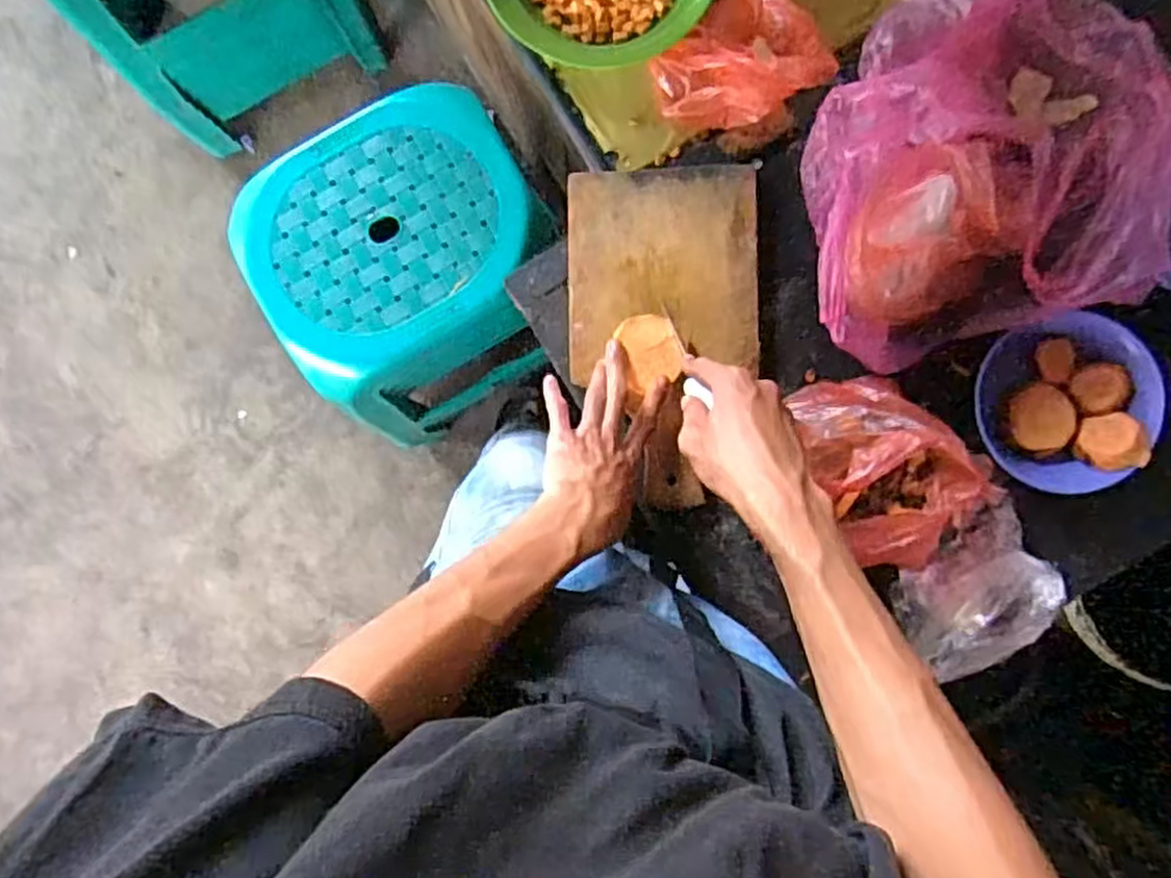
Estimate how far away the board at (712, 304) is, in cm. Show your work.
Opposite edges: (665, 168), (671, 508)
Real size: about 29.9 cm
Apparent size = sqrt((671 - 665)^2 + (508 - 168)^2) = 340 px
Focal length: about 780 px
Distance = focal length * real size / apparent size = 780 * 29.9 / 340 = 68.6 cm
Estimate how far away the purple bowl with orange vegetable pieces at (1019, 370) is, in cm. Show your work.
Opposite edges: (974, 403), (1167, 403)
Real size: about 15.8 cm
Apparent size = 1167 - 974 = 193 px
Distance = focal length * real size / apparent size = 780 * 15.8 / 193 = 63.9 cm
